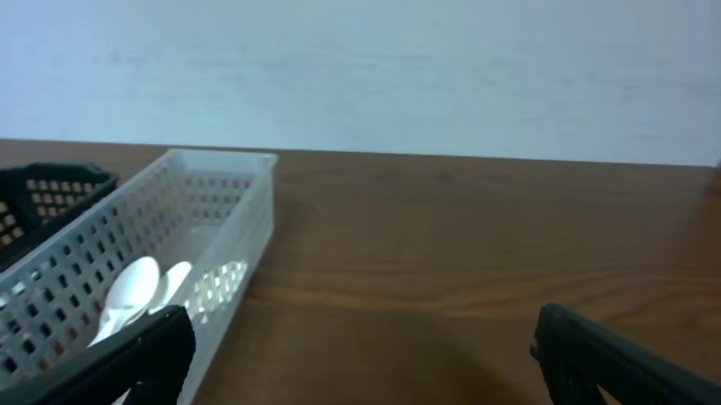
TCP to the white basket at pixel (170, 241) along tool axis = 27.3 cm
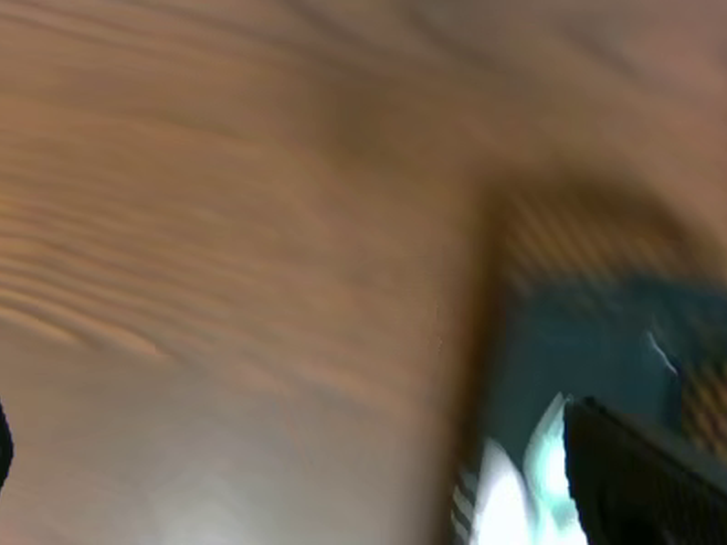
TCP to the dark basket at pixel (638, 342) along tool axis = 19.4 cm
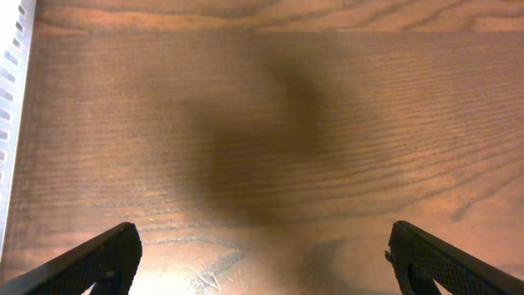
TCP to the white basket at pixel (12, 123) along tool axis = 10.5 cm
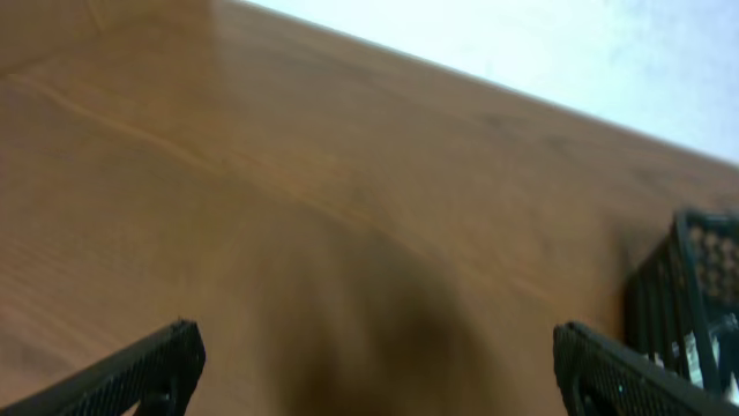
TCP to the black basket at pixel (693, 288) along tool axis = 13.1 cm
